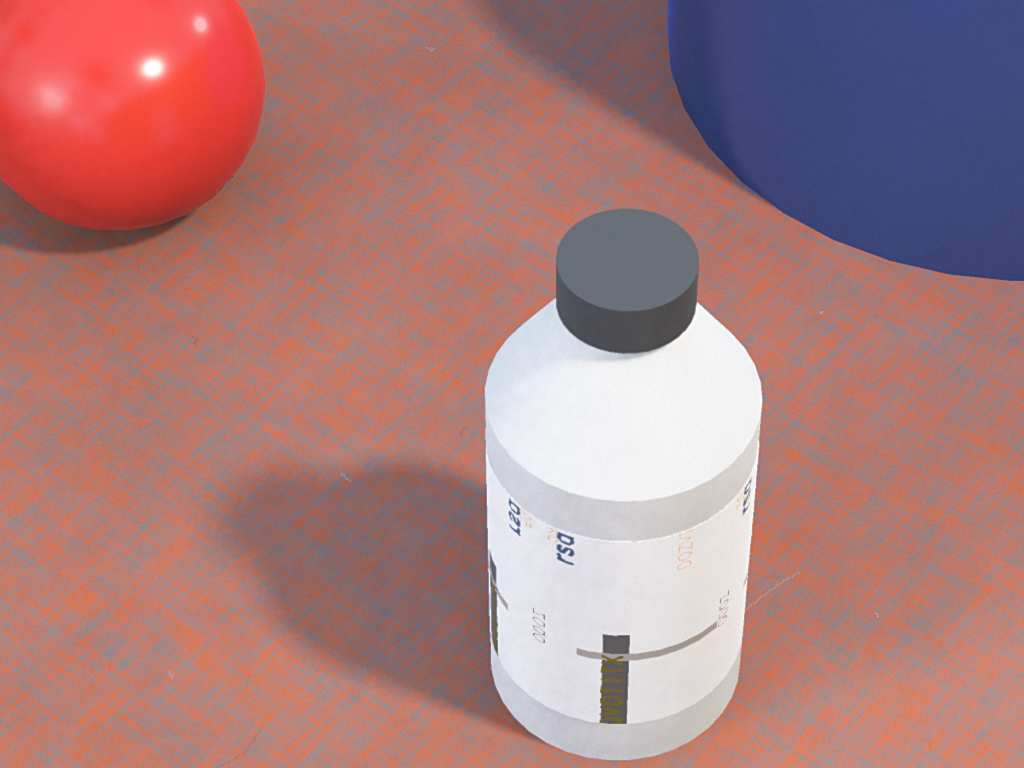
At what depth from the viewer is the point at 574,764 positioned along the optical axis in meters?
0.69

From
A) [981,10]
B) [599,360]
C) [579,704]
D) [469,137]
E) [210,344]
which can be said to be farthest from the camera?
[469,137]

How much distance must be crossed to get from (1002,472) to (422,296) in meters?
0.16

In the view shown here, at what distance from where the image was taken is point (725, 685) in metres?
0.70

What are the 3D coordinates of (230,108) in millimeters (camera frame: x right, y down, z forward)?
(-75, -74, 778)

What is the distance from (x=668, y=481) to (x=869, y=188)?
0.19 metres

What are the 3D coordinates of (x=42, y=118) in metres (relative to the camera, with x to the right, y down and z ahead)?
(-0.123, -0.070, 0.764)

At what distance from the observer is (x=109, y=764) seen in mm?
695

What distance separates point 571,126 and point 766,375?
0.358 ft

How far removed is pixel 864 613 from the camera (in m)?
0.72

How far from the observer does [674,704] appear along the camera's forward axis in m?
0.68

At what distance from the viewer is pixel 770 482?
2.466ft

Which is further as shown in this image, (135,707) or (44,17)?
(44,17)

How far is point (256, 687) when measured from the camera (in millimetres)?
710

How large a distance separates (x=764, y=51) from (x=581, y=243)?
0.18 meters

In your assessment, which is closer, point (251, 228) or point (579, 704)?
point (579, 704)

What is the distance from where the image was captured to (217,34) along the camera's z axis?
775 millimetres
